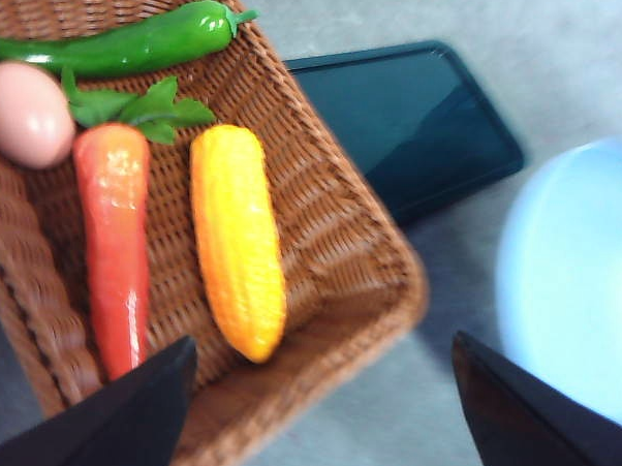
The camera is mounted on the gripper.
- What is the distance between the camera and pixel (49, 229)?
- Approx. 0.262 meters.
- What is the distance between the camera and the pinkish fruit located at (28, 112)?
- Approx. 0.250 meters.
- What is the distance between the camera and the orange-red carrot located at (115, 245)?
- Approx. 0.243 meters.
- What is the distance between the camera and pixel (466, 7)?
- Approx. 0.562 meters.
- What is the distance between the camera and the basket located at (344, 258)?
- Approx. 0.298 meters.
